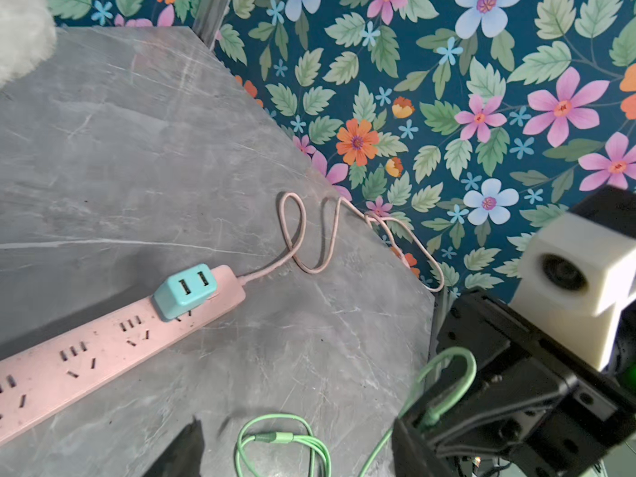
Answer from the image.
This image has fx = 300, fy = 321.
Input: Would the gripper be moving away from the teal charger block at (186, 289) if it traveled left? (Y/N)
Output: N
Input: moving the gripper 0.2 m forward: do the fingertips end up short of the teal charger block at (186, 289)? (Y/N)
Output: N
